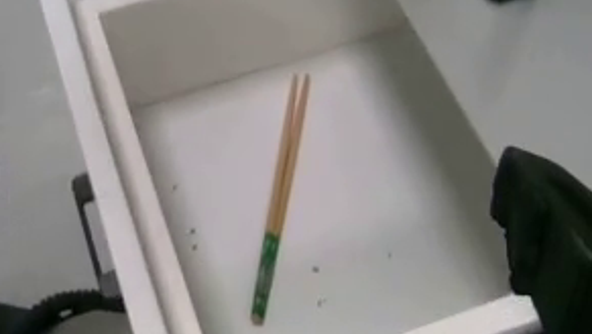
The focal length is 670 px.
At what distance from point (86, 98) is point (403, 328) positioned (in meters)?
0.289

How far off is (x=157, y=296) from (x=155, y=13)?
231 mm

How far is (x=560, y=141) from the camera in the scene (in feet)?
1.076

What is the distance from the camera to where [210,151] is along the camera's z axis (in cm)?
57.7

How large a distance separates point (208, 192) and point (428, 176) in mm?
183

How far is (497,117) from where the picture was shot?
37.3 cm

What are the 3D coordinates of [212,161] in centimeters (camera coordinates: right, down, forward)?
(-7.4, -0.4, 57.4)

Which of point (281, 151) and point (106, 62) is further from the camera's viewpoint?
point (281, 151)

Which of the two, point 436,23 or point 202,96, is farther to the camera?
point 202,96

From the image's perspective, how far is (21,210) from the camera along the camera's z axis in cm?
97.9

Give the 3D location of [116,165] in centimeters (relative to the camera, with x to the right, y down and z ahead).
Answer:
(-11.4, 0.0, 40.9)

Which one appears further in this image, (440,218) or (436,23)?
(440,218)

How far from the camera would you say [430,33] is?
41.0 centimetres

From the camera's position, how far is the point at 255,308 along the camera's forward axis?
517 millimetres

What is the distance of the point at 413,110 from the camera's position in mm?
594

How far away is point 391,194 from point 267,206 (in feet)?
0.334

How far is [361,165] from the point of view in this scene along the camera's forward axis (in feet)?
1.873
